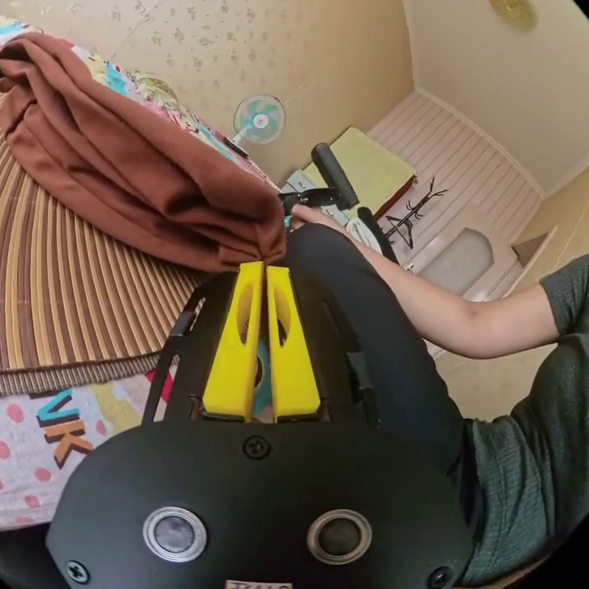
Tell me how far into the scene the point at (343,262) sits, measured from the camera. 29.3 cm
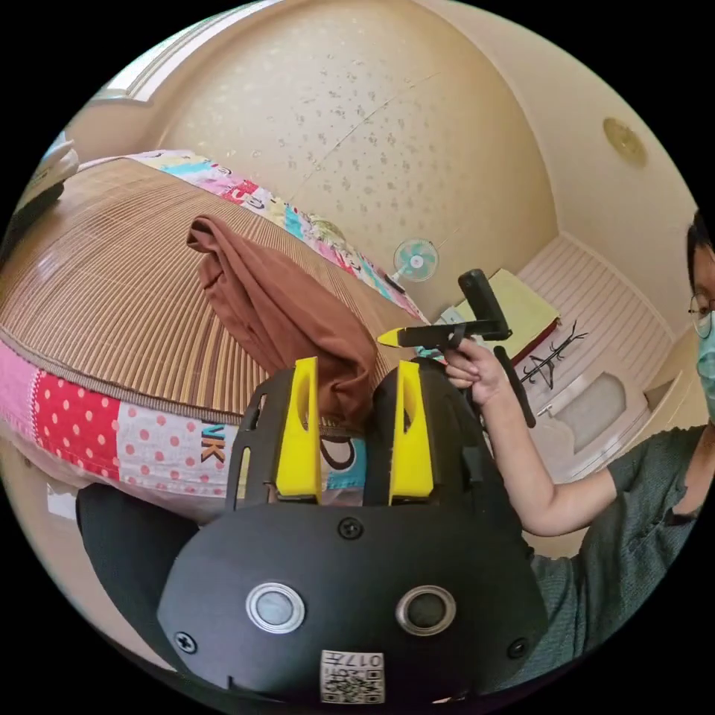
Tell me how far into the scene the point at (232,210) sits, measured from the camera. 61.2 cm
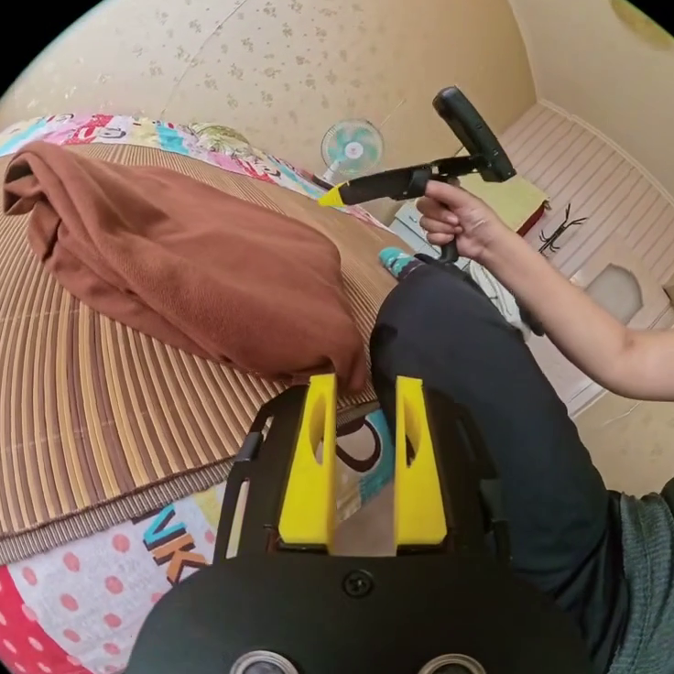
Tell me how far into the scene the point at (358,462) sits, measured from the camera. 22.7 cm
